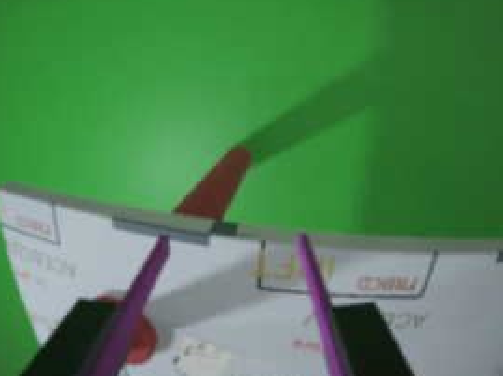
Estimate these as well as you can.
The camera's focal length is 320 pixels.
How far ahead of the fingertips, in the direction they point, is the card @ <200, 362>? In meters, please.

0.101 m

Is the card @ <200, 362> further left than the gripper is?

yes

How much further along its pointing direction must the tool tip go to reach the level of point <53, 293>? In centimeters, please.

12.3 cm

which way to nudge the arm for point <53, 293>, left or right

left

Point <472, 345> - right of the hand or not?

yes

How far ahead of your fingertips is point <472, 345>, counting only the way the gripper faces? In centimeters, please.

6.2 cm

